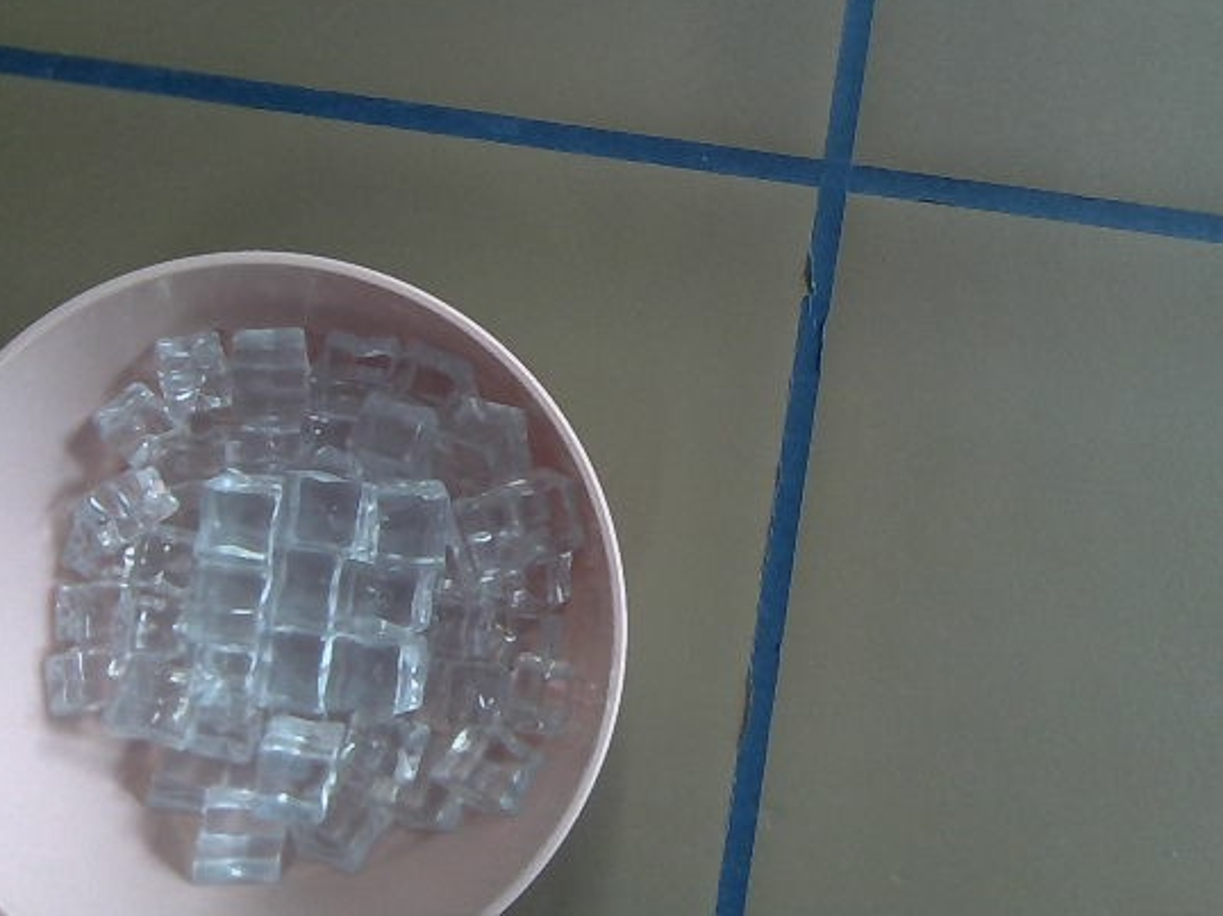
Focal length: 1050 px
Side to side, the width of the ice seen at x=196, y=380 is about 2.2 centimeters.
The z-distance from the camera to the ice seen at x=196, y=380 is 32.8 centimeters.
